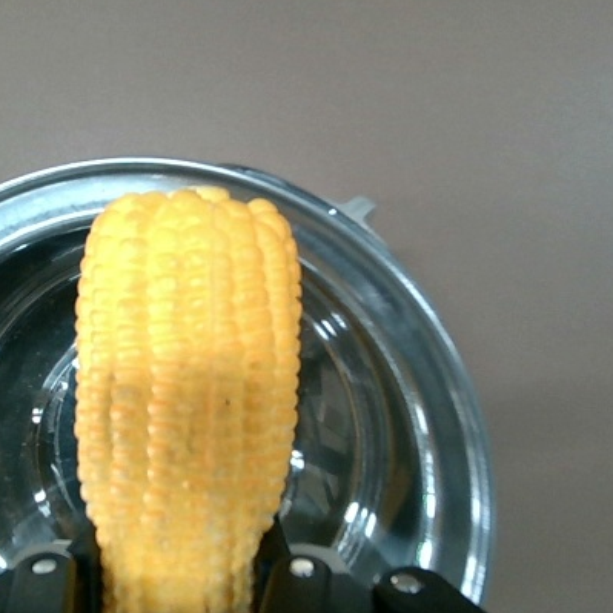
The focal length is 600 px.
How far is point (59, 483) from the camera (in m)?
0.261
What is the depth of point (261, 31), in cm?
33.6
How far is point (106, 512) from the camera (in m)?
0.119
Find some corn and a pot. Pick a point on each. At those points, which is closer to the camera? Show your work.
Corn: pixel (188, 394), depth ≈ 11.8 cm
Pot: pixel (460, 426), depth ≈ 19.4 cm
Compare the depths: 11.8 < 19.4
Closer: corn
